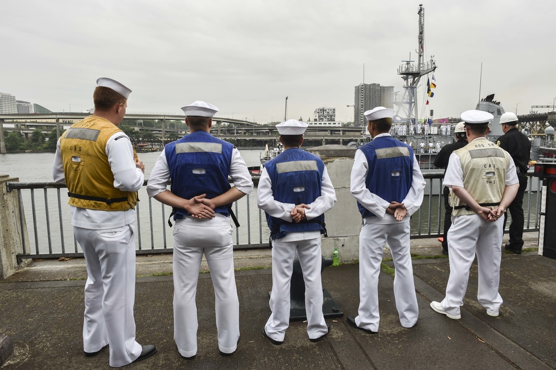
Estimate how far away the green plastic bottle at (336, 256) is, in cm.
480.1
